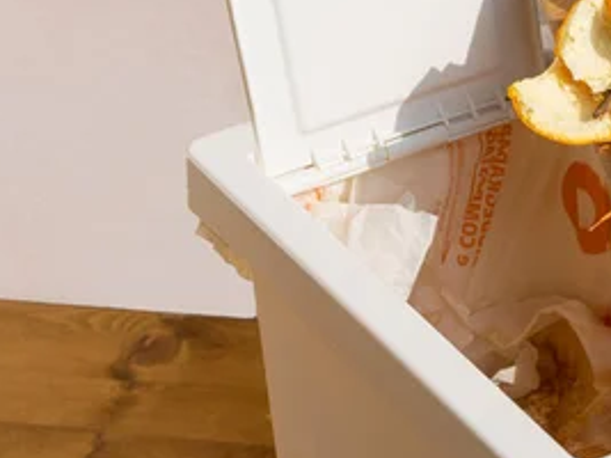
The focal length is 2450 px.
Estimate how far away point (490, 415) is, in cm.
90.8
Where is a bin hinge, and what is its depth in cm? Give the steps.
Pixel: (401, 143)
Edges: (280, 182), (509, 104)
Size in pixels = √((509 - 280)² + (182 - 104)²) = 242 px
Actual size ≈ 11.0 cm
Depth = focal length × actual size / size in pixels = 2450 × 11.0 / 242 = 111.4 cm
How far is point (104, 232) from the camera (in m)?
1.57
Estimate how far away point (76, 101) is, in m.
1.49
